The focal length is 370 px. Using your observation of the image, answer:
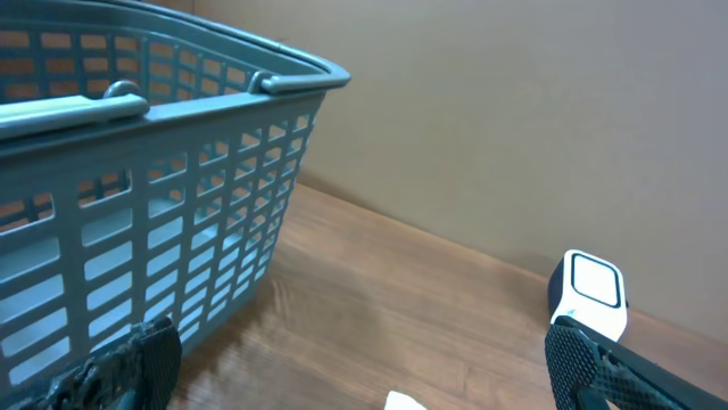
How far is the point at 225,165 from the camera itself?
9.92 inches

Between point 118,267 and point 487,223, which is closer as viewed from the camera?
point 118,267

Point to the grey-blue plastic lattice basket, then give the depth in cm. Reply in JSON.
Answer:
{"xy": [149, 205], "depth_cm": 21.2}

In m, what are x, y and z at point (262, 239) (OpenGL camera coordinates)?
(-0.104, -0.034, -0.373)

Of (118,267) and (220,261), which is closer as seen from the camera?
(118,267)

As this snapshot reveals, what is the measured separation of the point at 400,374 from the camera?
16.19 inches

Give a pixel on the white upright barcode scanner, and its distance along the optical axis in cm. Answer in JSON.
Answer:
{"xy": [592, 295], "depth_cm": 52.6}

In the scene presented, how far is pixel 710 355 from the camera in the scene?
0.588 metres

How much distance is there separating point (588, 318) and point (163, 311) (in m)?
0.528

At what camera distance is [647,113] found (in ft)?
1.728

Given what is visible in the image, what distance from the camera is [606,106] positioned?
539 millimetres

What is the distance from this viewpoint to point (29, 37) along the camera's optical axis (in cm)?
34.3

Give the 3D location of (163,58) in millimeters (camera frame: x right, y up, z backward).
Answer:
(-246, 179, -445)

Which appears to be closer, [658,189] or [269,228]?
[269,228]

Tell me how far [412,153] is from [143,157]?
0.517m

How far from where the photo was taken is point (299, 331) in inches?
16.78

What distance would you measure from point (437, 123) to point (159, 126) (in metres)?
0.506

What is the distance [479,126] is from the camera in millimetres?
603

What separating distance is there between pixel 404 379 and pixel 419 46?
0.480m
